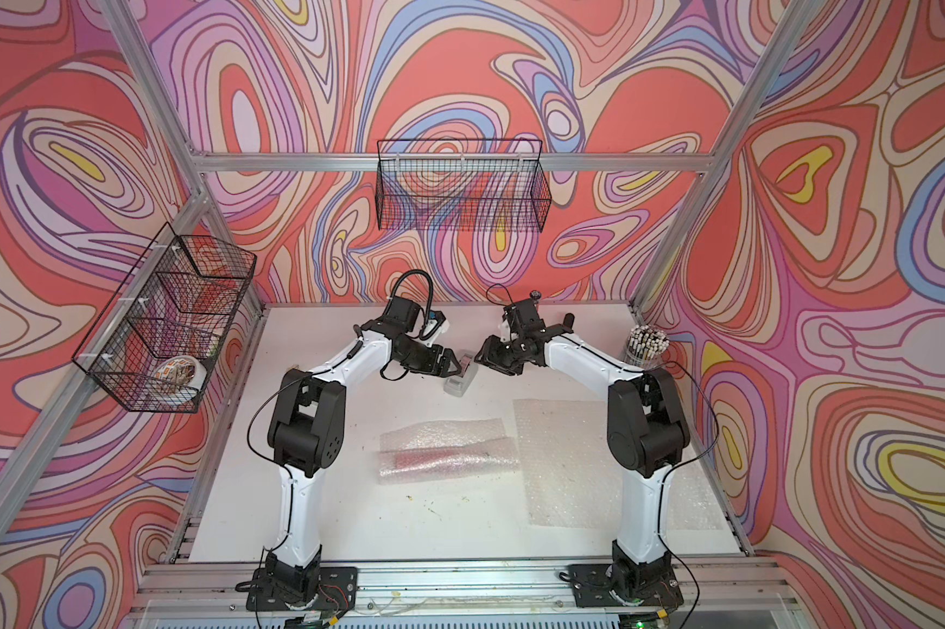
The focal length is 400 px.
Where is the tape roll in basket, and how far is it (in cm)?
(189, 371), 72.7 cm
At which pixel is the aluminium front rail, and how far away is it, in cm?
(525, 608), 73.4 cm
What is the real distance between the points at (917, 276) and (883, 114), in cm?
24.8
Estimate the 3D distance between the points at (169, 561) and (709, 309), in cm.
132.7
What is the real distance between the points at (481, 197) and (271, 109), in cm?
51.6
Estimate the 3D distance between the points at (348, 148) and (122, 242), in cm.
49.5
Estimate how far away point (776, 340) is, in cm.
76.4
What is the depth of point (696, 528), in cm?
81.7
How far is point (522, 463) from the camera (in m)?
0.91
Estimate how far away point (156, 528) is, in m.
0.81
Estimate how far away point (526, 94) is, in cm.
83.5
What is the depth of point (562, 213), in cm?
103.9
